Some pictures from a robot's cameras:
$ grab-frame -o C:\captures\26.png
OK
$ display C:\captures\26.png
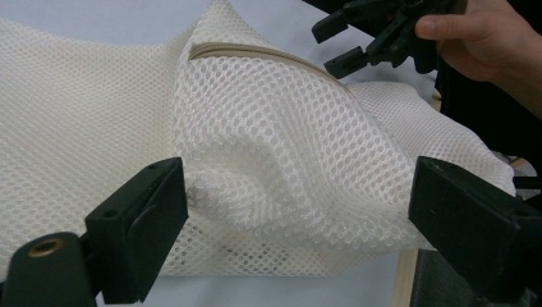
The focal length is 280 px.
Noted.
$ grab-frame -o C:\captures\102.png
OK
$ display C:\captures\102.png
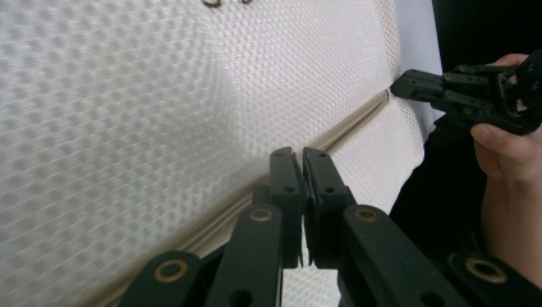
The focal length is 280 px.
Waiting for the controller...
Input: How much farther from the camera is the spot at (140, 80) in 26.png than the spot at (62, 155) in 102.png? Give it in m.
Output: 0.167 m.
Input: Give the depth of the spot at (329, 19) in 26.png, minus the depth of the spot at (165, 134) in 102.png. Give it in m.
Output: 0.212 m.
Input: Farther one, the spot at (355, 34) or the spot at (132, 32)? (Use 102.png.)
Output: The spot at (355, 34).
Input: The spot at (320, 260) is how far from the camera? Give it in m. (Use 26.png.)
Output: About 0.199 m.
